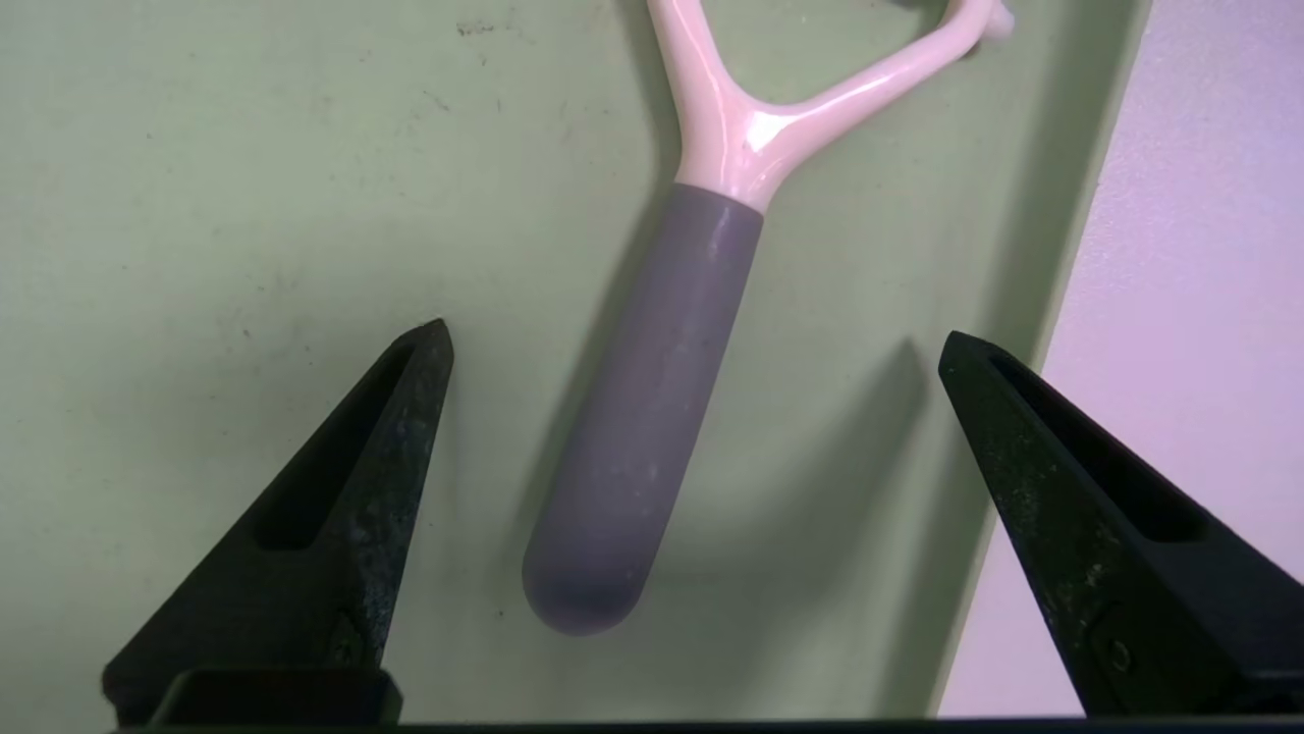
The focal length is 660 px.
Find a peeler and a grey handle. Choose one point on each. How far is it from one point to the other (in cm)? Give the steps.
Peeler: pixel (749, 136), depth ≈ 11.0 cm
Grey handle: pixel (627, 452), depth ≈ 11.6 cm
Difference in the image plane ≈ 5.7 cm
Depth difference = 11.6 - 11.0 = 0.6 cm
Straight-line distance = √(difference in the image plane² + depth difference²) = √(5.7² + 0.6²) = 5.7 cm
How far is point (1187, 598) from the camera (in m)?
0.067
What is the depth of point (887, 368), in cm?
13.5
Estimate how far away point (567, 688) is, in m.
0.148
